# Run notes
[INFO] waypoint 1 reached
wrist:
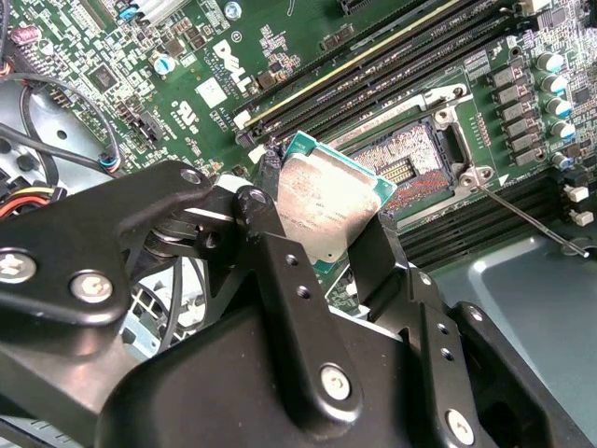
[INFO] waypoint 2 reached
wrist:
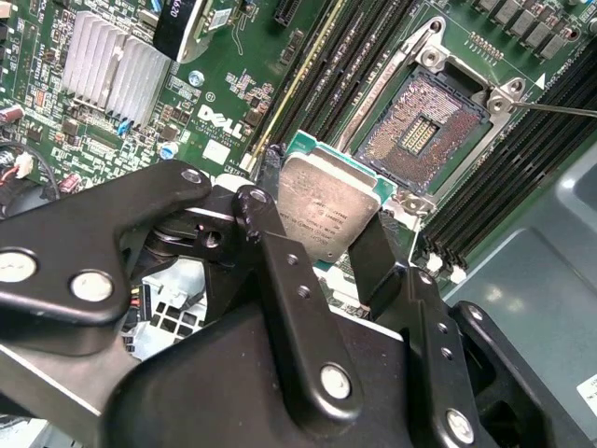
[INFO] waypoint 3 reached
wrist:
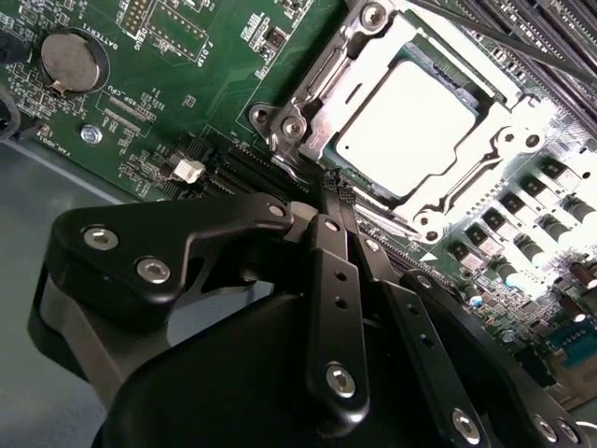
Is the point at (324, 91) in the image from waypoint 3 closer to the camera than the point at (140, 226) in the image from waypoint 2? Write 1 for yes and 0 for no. 0
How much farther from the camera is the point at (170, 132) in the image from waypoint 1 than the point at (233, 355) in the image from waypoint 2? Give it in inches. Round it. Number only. 6
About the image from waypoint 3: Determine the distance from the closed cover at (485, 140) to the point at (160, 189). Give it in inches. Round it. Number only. 5
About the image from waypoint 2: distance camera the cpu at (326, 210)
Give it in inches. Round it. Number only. 6
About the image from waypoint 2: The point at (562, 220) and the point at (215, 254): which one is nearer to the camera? point at (215, 254)
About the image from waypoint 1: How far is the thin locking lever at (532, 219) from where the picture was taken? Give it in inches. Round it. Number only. 9
